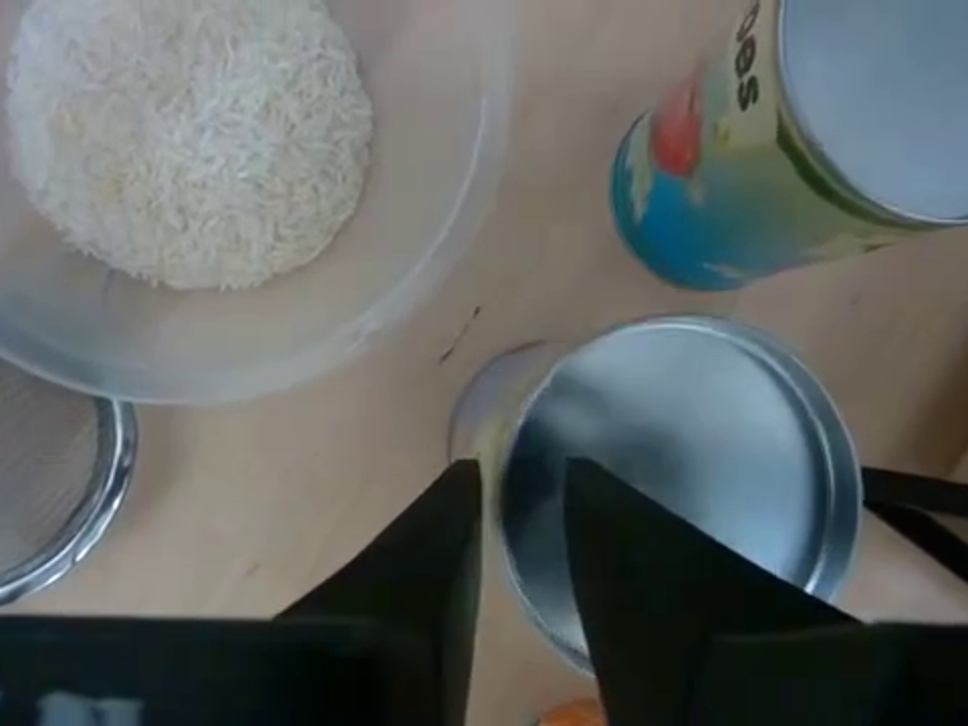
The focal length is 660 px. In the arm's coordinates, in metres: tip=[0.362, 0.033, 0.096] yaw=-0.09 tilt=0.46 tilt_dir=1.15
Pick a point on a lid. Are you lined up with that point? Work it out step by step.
Lid: pixel (680, 402)
Where the gripper would land: (506, 478)
Error right in the picture ≈ 0.034 m
Error up in the picture ≈ 0.013 m
Picture right, in the arm's axes = (cos(yaw), sin(yaw)) = (cos(-0.09), sin(-0.09)) = (0.996, -0.090)
Picture up, in the arm's axes = (-sin(yaw), cos(yaw)) = (0.090, 0.996)
Move = error right × picture right + error up × picture up = 0.034 × (0.996, -0.090) + 0.013 × (0.090, 0.996) = (0.035, 0.010) m
Target = tip + move = (0.362, 0.033) + (0.035, 0.010) = (0.397, 0.043) m
Length of the move = √(0.035² + 0.010²) = 0.036 m
Lined up (within 0.02 m)? 0.036 ≥ 0.02, so no
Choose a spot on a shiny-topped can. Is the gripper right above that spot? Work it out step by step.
Shiny-topped can: pixel (872, 122)
Where the gripper would land: (506, 478)
Error right in the picture ≈ 0.068 m
Error up in the picture ≈ 0.066 m
Picture right, in the arm's axes = (cos(yaw), sin(yaw)) = (cos(-0.09), sin(-0.09)) = (0.996, -0.090)
Picture up, in the arm's axes = (-sin(yaw), cos(yaw)) = (0.090, 0.996)
Move = error right × picture right + error up × picture up = 0.068 × (0.996, -0.090) + 0.066 × (0.090, 0.996) = (0.074, 0.060) m
Target = tip + move = (0.362, 0.033) + (0.074, 0.060) = (0.436, 0.093) m
Length of the move = √(0.074² + 0.060²) = 0.095 m
Lined up (within 0.02 m)? 0.095 ≥ 0.02, so no
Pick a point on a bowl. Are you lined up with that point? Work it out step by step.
Bowl: pixel (124, 339)
Where the gripper would land: (506, 478)
Error right in the picture ≈ -0.088 m
Error up in the picture ≈ 0.032 m
Picture right, in the arm's axes = (cos(yaw), sin(yaw)) = (cos(-0.09), sin(-0.09)) = (0.996, -0.090)
Picture up, in the arm's axes = (-sin(yaw), cos(yaw)) = (0.090, 0.996)
Move = error right × picture right + error up × picture up = -0.088 × (0.996, -0.090) + 0.032 × (0.090, 0.996) = (-0.085, 0.040) m
Target = tip + move = (0.362, 0.033) + (-0.085, 0.040) = (0.277, 0.073) m
Length of the move = √((-0.085)² + 0.040²) = 0.094 m
Lined up (within 0.02 m)? 0.094 ≥ 0.02, so no
